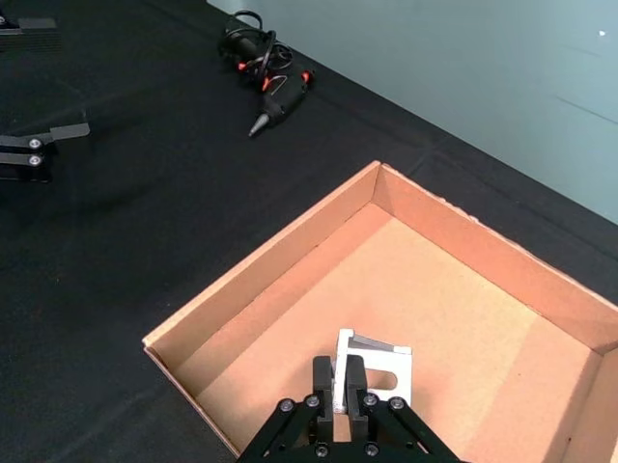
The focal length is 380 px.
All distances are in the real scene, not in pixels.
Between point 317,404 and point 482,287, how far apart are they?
0.593 ft

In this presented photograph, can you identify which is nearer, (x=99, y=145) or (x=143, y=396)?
(x=143, y=396)

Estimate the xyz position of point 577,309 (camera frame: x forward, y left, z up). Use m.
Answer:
(0.235, -0.168, -0.048)

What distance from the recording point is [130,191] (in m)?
0.303

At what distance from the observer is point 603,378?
0.219 m

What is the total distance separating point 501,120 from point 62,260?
623 mm

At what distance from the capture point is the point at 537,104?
55.5cm

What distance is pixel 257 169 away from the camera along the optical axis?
330 millimetres

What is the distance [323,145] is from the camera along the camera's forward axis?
0.355 m

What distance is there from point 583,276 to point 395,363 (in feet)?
0.679

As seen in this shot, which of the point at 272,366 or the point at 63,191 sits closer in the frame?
the point at 272,366

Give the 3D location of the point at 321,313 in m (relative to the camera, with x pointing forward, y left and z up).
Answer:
(0.246, -0.008, -0.053)

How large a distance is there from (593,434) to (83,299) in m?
0.300

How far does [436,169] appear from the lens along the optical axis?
343 mm

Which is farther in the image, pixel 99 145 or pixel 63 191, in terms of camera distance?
pixel 99 145

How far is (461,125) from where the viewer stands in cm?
66.4

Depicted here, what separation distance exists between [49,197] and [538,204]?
1.309 feet

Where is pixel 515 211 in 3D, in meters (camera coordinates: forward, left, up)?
(0.317, -0.173, 0.017)

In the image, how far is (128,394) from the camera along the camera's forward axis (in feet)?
0.689

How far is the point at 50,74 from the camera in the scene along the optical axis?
401 mm

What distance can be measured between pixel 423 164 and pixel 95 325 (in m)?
0.288

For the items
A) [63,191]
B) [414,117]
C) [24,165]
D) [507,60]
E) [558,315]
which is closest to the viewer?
[24,165]

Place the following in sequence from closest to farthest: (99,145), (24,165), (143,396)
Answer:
(24,165)
(143,396)
(99,145)
